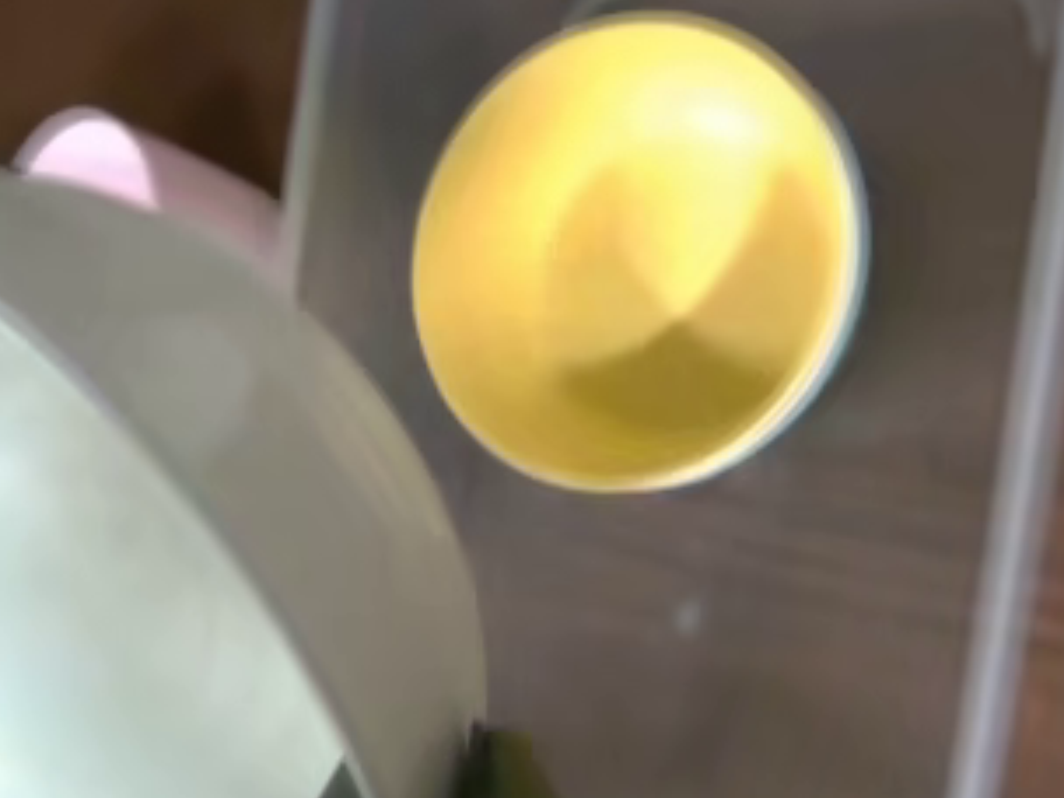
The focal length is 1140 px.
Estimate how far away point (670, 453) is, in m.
0.301
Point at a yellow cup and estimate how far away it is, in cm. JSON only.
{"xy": [642, 246], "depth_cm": 33.5}
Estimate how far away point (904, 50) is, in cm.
32.1
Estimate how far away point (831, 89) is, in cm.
33.3
